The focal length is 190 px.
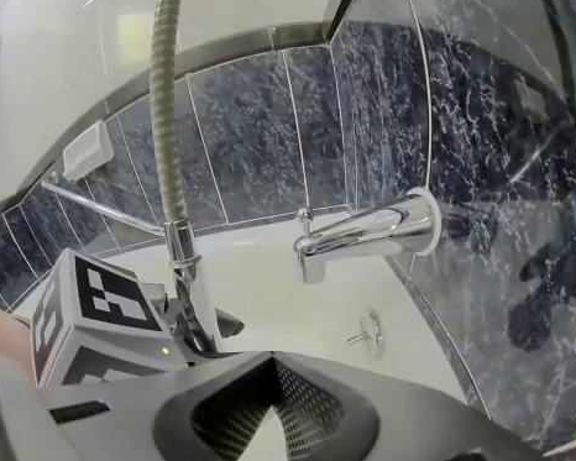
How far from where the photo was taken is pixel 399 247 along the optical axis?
7.52 inches

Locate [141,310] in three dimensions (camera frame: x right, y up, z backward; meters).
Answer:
(-0.093, -0.049, -0.092)

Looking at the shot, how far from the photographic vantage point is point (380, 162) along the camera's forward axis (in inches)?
10.93

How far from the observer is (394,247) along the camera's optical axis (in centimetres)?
19.2

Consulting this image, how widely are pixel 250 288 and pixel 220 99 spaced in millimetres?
442

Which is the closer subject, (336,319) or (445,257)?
(445,257)

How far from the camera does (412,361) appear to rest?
165 mm

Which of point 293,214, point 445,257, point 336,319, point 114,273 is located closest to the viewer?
point 114,273

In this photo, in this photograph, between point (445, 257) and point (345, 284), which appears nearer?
point (445, 257)

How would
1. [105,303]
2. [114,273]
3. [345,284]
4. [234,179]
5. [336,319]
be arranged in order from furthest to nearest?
[234,179] > [345,284] > [336,319] > [114,273] > [105,303]

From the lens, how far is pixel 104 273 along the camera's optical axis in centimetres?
8.8

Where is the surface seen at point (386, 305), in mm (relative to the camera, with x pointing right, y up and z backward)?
(150, -110, -251)

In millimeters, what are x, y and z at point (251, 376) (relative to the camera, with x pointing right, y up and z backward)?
(-16, -68, -70)

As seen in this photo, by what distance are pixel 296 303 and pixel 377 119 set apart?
1.081ft

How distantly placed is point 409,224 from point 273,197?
36.7 cm

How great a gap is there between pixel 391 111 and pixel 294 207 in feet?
1.099

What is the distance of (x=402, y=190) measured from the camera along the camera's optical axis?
228 mm

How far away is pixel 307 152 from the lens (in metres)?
0.454

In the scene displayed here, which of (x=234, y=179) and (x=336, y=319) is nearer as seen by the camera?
(x=336, y=319)

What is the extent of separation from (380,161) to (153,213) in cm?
60.1

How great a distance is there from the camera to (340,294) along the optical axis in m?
0.312

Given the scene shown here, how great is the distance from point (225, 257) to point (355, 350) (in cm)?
35.9

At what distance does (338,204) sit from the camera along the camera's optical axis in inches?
20.21
